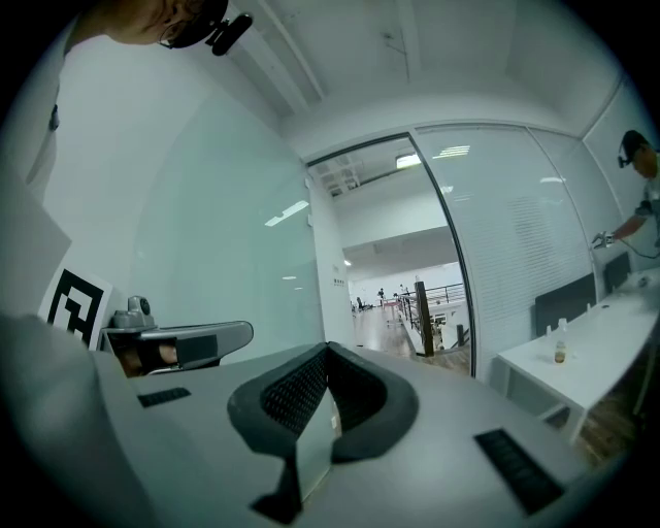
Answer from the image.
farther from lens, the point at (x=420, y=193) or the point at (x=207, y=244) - The point at (x=420, y=193).
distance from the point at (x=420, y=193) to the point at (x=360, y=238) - 1.4 m.
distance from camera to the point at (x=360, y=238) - 2.7 m.
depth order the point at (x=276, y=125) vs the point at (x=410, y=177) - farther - The point at (x=410, y=177).
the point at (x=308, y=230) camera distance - 1.2 m.
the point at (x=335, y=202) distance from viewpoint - 3.0 m.
